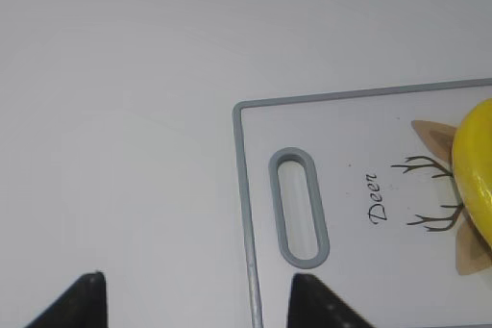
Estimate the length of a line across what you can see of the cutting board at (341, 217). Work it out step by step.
True size ≈ 17.6 cm
Edges: (244, 224), (461, 209)
Size in pixels = √((461 − 244)² + (224 − 209)²) = 218 px
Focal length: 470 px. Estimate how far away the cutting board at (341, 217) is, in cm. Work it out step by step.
Distance = focal length × true size / size in pixels = 470 × 17.6 / 218 = 37.9 cm
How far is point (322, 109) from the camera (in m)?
0.449
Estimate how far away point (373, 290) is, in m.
0.370
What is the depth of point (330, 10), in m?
0.509
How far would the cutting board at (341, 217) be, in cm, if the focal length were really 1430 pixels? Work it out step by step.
Distance = focal length × true size / size in pixels = 1430 × 17.6 / 218 = 115.4 cm
